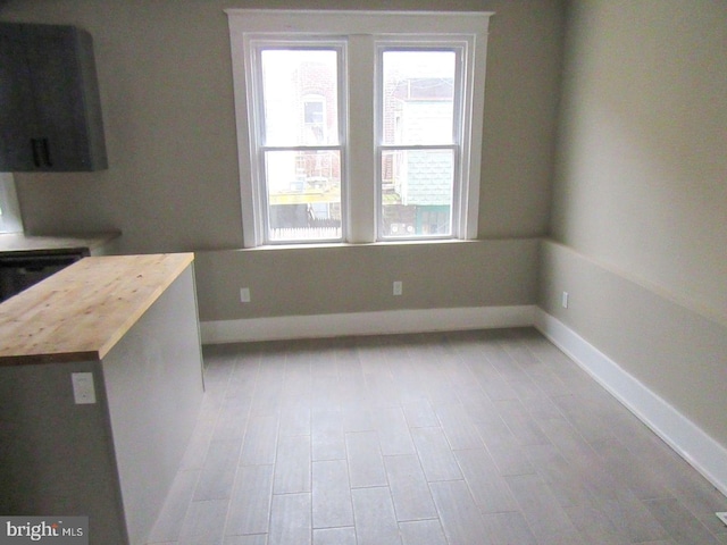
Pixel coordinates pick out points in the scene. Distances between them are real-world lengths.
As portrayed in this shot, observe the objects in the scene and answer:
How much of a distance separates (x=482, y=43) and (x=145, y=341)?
313cm

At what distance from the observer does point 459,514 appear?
215 cm

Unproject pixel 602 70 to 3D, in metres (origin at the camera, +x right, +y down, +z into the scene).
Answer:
(1.57, -1.32, 3.30)

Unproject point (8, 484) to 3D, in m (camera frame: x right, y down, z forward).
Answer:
(-1.20, 0.72, 1.71)

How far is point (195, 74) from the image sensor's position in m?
3.57

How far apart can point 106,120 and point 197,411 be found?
2.18 meters

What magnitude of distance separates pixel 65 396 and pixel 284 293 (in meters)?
2.36

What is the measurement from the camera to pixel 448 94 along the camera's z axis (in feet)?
12.9

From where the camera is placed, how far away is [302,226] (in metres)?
4.02

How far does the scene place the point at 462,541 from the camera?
2002mm

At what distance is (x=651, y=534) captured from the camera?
2.02 meters

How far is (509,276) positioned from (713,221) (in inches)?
73.4

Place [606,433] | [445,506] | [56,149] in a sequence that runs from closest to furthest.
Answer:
[445,506], [606,433], [56,149]

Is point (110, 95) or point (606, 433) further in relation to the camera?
point (110, 95)

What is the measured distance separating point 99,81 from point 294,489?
3022mm

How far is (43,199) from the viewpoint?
3.62m

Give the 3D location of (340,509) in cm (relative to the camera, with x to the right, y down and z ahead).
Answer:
(-10, 103, 219)

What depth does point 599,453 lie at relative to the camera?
2.55 m

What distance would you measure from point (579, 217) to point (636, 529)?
222 centimetres

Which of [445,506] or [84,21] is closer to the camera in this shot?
[445,506]

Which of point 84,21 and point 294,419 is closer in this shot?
point 294,419

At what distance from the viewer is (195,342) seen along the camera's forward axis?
2.93 m

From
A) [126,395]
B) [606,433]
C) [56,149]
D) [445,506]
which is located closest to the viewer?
[126,395]
